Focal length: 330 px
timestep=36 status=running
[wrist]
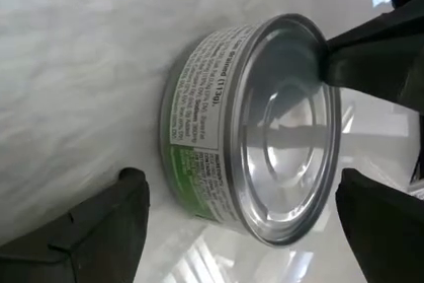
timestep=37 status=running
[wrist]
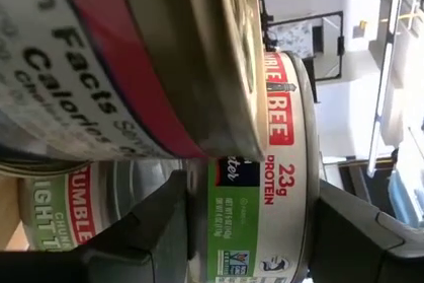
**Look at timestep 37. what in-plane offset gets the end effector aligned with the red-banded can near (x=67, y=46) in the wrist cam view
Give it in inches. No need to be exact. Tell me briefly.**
That's 1 inch left and 2 inches up.

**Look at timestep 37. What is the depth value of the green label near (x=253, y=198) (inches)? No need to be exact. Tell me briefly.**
Somewhere near 3 inches.

